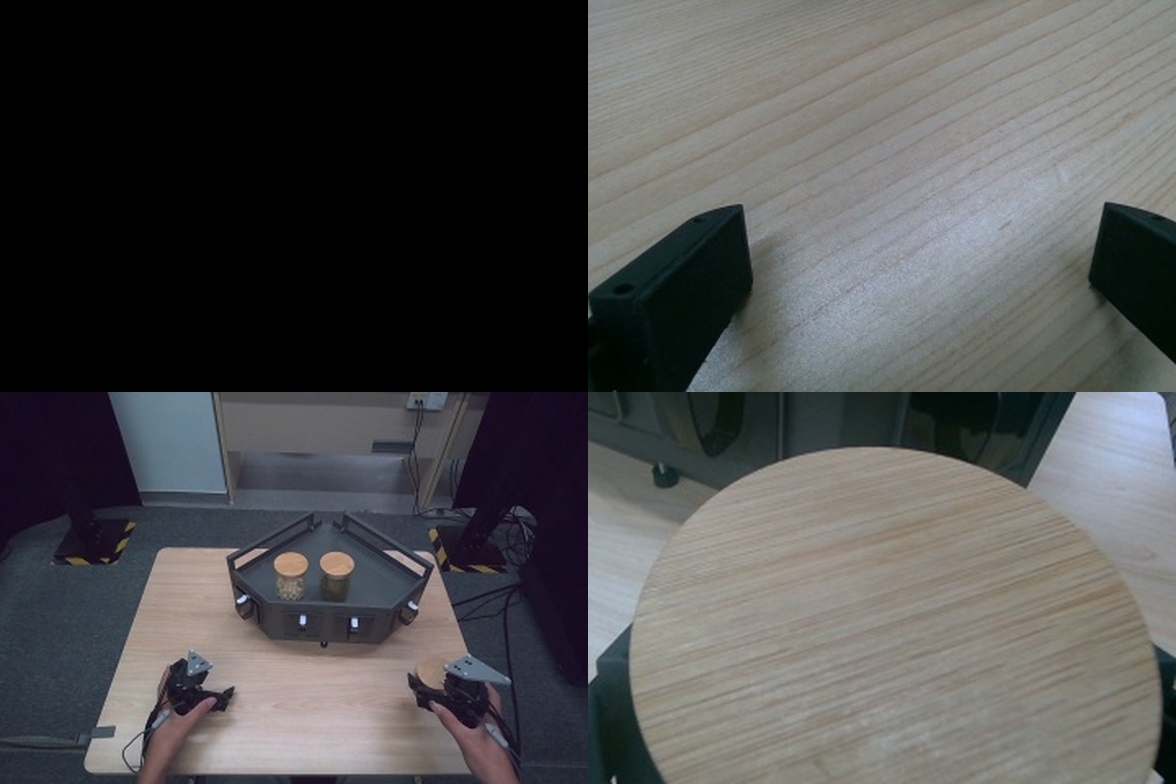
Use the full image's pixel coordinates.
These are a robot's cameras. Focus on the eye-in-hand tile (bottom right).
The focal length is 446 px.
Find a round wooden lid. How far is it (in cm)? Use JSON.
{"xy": [893, 636], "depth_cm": 6.5}
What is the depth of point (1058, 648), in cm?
6.5
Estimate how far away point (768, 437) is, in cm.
21.5
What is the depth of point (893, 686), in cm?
6.1
